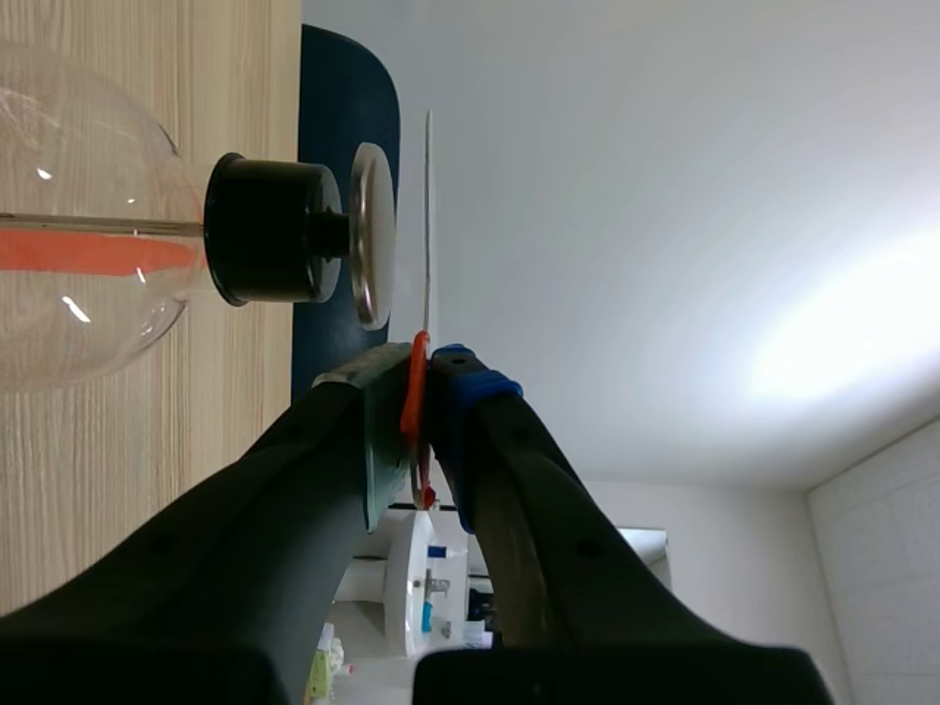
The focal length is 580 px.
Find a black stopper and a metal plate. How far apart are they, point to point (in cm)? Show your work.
Black stopper: pixel (272, 232), depth ≈ 13.4 cm
Metal plate: pixel (372, 235), depth ≈ 13.3 cm
Difference in the image plane ≈ 2.4 cm
Depth difference = 13.4 - 13.3 = 0.1 cm
Total distance = √(difference in the image plane² + depth difference²) = √(2.4² + 0.1²) = 2.4 cm
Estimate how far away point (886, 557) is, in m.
2.067
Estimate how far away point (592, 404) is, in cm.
196.9
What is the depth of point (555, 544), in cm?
6.6
